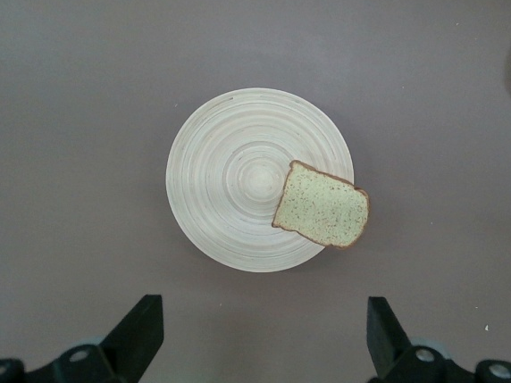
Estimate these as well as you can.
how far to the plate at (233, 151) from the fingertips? 42.4 cm
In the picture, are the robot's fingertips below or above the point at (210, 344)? above
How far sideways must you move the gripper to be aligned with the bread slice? right: 6.3 cm
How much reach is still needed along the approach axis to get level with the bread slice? 37.9 cm
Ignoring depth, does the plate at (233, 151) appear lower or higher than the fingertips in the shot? higher
